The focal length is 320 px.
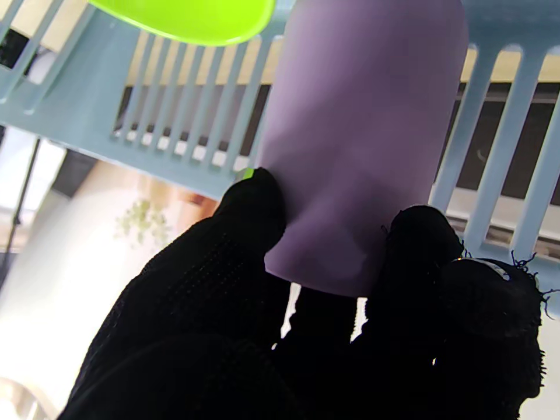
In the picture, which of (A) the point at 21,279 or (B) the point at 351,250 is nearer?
(B) the point at 351,250

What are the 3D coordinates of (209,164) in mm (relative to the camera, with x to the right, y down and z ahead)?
(-53, -34, 240)

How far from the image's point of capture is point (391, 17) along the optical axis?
0.333ft

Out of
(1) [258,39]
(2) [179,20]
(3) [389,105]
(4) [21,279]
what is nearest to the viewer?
(3) [389,105]

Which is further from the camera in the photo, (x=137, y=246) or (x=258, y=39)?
(x=137, y=246)

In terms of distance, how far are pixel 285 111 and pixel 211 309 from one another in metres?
0.07

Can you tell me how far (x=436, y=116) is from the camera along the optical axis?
112 mm

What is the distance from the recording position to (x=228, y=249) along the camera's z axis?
80mm

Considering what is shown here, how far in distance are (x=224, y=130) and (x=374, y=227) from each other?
0.544 feet

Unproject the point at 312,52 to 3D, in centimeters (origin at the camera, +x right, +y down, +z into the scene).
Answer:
(1.1, -5.4, 11.0)

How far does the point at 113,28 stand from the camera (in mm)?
285

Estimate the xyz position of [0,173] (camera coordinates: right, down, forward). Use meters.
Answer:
(-1.896, -0.246, 2.187)

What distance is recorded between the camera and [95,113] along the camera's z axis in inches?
11.89

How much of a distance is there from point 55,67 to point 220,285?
0.31 meters

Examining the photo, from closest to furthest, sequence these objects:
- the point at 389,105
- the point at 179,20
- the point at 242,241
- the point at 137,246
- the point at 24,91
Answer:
1. the point at 242,241
2. the point at 389,105
3. the point at 179,20
4. the point at 24,91
5. the point at 137,246

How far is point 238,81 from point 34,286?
0.79 meters

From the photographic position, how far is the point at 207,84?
247 mm

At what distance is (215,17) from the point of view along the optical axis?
189 millimetres

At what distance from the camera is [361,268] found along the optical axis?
11.0 centimetres

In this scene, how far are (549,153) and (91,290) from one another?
2.466ft

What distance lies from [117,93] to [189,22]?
13.5cm

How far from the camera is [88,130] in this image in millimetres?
305

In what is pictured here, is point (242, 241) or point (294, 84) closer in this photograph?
point (242, 241)
